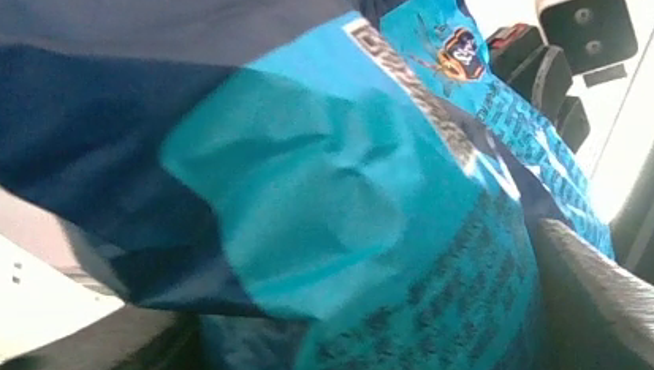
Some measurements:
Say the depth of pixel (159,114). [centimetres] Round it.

9cm

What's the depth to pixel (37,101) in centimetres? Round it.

9cm

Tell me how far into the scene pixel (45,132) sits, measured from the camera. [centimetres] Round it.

9cm

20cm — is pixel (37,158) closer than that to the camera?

yep

